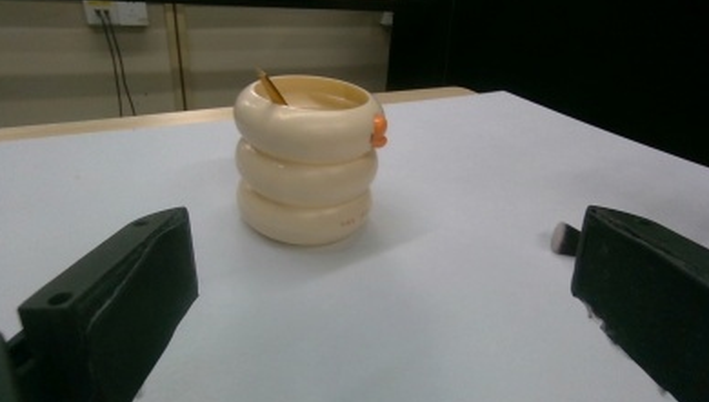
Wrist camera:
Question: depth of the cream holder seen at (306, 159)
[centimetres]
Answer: 24.1

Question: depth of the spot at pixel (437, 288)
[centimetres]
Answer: 26.3

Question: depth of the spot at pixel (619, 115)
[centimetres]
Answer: 107.3

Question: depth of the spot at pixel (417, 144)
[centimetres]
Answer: 46.5

